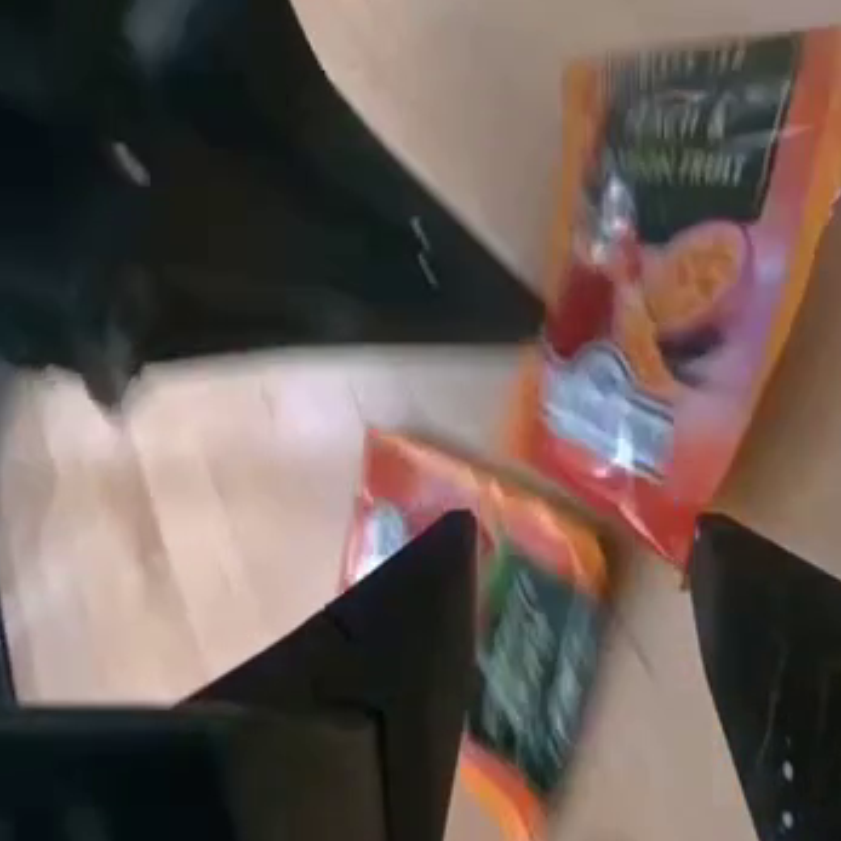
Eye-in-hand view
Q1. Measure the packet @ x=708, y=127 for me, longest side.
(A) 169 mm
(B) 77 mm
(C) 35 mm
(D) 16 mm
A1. (B) 77 mm

